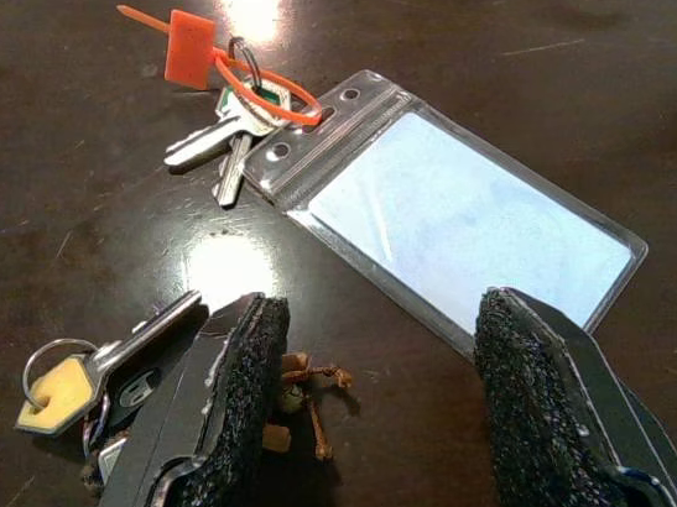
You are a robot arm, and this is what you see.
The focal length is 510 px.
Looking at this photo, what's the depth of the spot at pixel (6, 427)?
11.6 cm.
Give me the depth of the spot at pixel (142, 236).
14.6 cm.
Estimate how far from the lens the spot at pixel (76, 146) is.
16.3 cm.
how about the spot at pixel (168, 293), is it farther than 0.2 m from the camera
No.
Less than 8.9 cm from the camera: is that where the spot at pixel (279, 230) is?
No.
